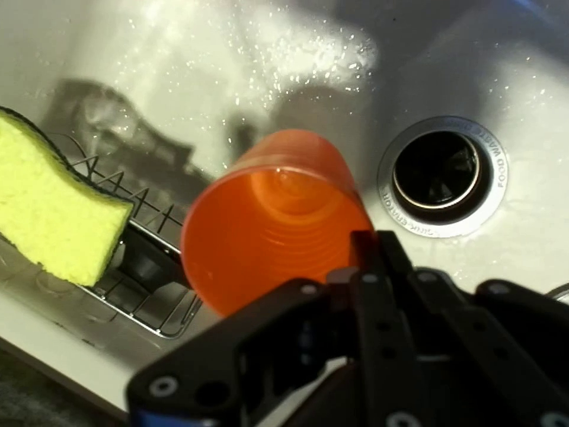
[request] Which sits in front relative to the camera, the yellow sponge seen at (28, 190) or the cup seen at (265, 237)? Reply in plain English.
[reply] The cup, by the look of it.
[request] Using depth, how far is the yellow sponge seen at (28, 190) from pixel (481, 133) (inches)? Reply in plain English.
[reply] roughly 13.8 inches
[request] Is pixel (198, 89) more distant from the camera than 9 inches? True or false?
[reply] true
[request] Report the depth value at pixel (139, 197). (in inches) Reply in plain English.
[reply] Approximately 16.7 inches.
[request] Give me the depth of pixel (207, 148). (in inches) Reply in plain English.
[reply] It's 16.3 inches away.
